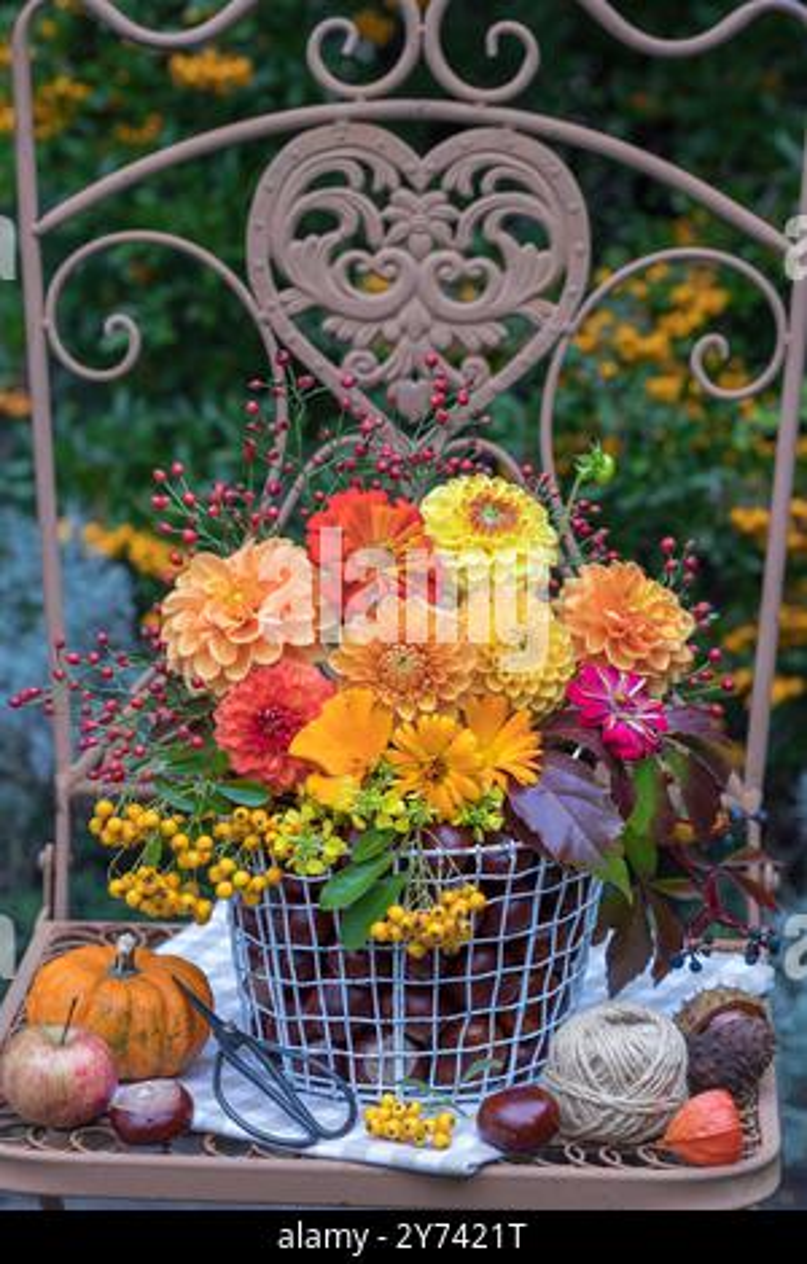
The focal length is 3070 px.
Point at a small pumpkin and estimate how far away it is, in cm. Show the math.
Pixel: (127, 1004)
Edge pixels: (39, 972), (205, 1036)
Span in pixels = sqrt((205 - 39)^2 + (1036 - 972)^2) = 178 px
Physical span ≈ 9.2 cm
Distance = focal length * physical span / span in pixels = 3070 * 9.2 / 178 = 158.7 cm
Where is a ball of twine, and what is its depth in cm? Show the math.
Pixel: (617, 1074)
Edge pixels: (574, 1138), (655, 1012)
Span in pixels = sqrt((655 - 574)^2 + (1138 - 1012)^2) = 150 px
Physical span ≈ 7.5 cm
Distance = focal length * physical span / span in pixels = 3070 * 7.5 / 150 = 153.5 cm
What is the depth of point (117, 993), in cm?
157.4
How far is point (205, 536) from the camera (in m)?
1.558
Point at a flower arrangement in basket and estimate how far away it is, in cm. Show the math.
Pixel: (412, 743)
Edge pixels: (176, 463), (622, 985)
Span in pixels = sqrt((622 - 176)^2 + (985 - 463)^2) = 687 px
Physical span ≈ 34.3 cm
Distance = focal length * physical span / span in pixels = 3070 * 34.3 / 687 = 153.3 cm
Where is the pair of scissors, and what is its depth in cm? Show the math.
Pixel: (273, 1082)
Edge pixels: (176, 980), (337, 1138)
Span in pixels = sqrt((337 - 176)^2 + (1138 - 980)^2) = 226 px
Physical span ≈ 11.6 cm
Distance = focal length * physical span / span in pixels = 3070 * 11.6 / 226 = 157.6 cm
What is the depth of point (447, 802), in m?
1.497
